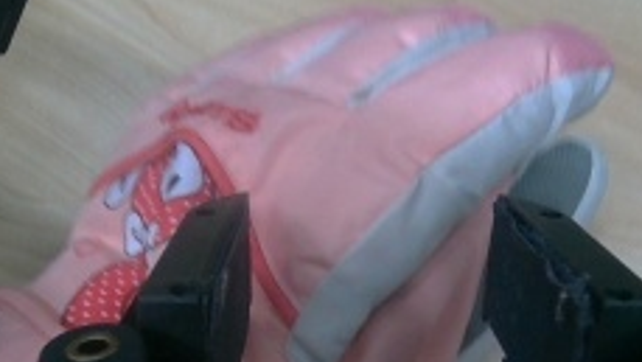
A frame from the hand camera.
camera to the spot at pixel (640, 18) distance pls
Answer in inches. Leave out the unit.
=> 9.9
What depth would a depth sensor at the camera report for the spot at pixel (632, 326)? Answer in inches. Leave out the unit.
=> 2.8
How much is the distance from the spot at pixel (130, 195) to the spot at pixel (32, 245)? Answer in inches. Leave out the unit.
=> 4.1
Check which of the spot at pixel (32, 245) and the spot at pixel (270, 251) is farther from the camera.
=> spot at pixel (32, 245)
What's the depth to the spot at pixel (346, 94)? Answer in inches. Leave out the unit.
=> 5.4
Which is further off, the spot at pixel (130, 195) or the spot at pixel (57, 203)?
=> spot at pixel (57, 203)
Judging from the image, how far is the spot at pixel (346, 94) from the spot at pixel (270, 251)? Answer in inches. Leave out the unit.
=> 1.9
